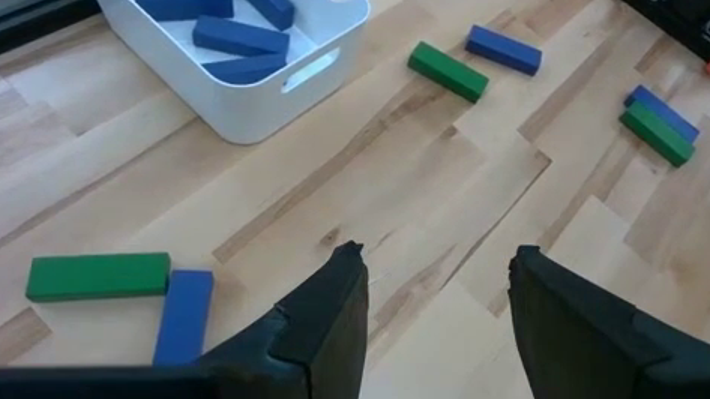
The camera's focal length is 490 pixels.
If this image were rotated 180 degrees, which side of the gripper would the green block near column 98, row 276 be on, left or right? Right
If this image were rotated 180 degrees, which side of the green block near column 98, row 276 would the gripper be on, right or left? Left
